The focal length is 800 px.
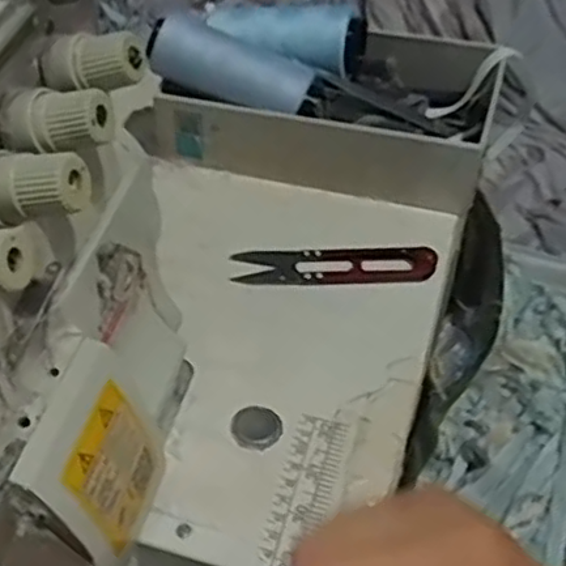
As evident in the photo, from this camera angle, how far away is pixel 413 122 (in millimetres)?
563

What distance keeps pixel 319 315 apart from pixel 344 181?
110mm

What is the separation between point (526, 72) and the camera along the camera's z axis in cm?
198.0

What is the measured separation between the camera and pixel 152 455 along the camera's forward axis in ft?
1.126

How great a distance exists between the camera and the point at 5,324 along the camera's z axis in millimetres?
268

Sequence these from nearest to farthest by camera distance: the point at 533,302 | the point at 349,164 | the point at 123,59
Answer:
the point at 123,59 < the point at 349,164 < the point at 533,302

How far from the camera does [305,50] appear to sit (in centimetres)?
54.5

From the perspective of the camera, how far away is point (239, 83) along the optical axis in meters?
0.516

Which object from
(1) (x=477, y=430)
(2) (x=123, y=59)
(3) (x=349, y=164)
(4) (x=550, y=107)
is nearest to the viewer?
(2) (x=123, y=59)

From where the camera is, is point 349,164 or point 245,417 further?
point 349,164

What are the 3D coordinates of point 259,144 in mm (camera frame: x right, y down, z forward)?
(-17, -88, 535)

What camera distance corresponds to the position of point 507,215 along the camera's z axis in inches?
71.89

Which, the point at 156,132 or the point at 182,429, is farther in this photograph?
the point at 156,132

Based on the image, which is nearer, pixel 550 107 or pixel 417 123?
pixel 417 123

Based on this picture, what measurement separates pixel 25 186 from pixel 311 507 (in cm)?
22.8

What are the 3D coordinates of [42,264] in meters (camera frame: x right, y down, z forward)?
(-0.088, -0.007, 0.286)

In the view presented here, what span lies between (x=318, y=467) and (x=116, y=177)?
174 mm

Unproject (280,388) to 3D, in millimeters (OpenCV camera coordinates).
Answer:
(-2, 58, 432)

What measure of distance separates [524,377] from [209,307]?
519mm

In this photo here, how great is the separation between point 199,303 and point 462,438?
1.578 ft

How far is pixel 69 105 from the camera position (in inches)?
9.95

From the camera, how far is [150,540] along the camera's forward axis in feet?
1.199

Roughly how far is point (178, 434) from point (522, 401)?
21.81 inches
